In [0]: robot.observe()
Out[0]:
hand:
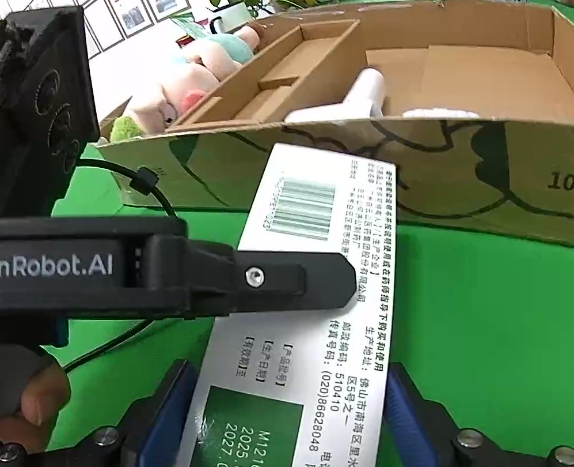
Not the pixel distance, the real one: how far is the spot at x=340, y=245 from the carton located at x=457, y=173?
Close to 8.4 cm.
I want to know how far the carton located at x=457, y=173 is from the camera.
16.7 cm or so.
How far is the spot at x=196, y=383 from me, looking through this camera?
I'd say 10.5 cm.
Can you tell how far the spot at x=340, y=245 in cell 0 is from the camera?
Roughly 13.5 cm.
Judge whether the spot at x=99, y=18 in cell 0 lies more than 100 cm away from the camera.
Yes.
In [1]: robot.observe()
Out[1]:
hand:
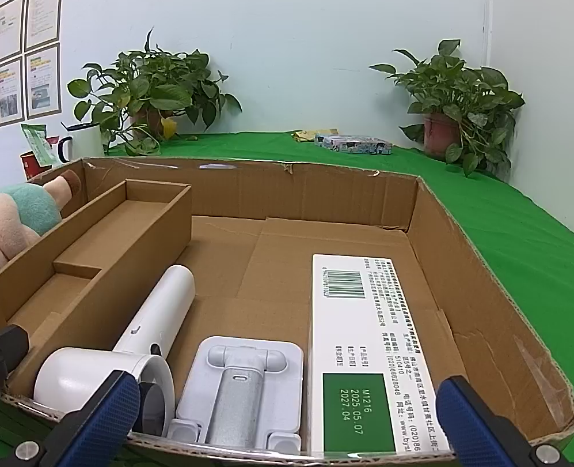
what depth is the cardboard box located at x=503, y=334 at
The camera is 17.2 cm from the cardboard box located at x=503, y=334.
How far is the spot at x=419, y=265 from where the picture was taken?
34.9 cm.
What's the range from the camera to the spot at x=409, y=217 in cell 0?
It's 20.3 cm away.
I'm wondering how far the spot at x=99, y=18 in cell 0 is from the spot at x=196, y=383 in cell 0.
The distance is about 213.2 cm.
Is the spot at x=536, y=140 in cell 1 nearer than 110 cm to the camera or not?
Yes.
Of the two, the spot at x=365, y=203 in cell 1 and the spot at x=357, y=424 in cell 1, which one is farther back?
I'd go with the spot at x=365, y=203 in cell 1.
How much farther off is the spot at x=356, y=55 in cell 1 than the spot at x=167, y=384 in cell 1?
Roughly 93.6 cm farther from the camera.
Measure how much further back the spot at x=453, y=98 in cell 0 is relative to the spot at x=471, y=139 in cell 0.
Depth difference is 14.1 cm.
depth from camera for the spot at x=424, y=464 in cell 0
Roughly 6.6 cm from the viewpoint.
